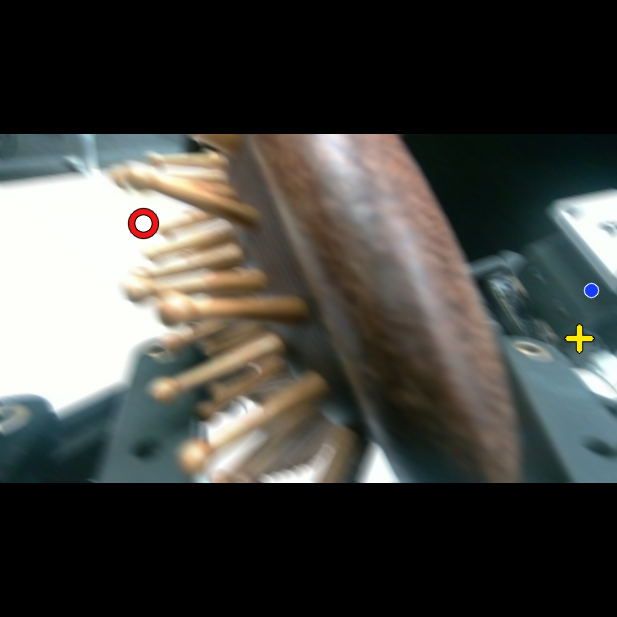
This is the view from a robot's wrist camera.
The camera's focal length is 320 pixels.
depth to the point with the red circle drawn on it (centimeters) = 36.1
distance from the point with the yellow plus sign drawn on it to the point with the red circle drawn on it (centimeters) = 40.2
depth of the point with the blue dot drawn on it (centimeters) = 13.8
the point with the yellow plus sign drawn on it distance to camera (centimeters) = 16.4
